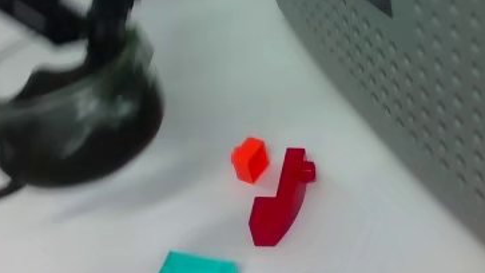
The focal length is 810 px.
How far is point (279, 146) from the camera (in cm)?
40.6
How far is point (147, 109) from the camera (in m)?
0.347
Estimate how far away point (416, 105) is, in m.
0.325
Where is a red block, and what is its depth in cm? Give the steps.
Position in the image: (273, 214)
Edge pixels: (254, 242), (306, 161)
Size in pixels = √((306 - 254)² + (242 - 161)²) = 96 px
True size ≈ 4.6 cm
Depth = focal length · true size / size in pixels = 810 · 4.6 / 96 = 38.8 cm
